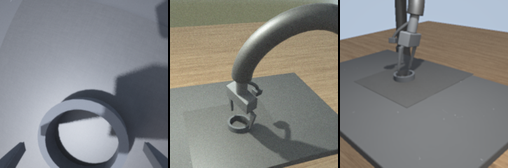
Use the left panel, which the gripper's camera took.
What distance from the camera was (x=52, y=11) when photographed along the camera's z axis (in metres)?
0.163

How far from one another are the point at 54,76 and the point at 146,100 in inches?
4.13

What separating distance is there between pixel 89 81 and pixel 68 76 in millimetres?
25

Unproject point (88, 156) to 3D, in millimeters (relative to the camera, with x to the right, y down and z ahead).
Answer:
(5, 86, 149)

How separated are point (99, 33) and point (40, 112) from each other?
0.380 ft

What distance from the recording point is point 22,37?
0.568 ft

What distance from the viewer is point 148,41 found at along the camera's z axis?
13.6 centimetres

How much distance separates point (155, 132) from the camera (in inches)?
5.22

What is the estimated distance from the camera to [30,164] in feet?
0.554

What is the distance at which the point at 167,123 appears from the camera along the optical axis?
0.129m

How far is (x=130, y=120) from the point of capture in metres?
0.140

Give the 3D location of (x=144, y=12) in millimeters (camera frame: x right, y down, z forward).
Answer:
(70, -83, 138)

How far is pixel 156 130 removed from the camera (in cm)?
13.2

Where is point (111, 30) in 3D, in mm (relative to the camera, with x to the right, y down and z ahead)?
(30, -60, 145)

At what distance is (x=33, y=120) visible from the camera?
167 millimetres
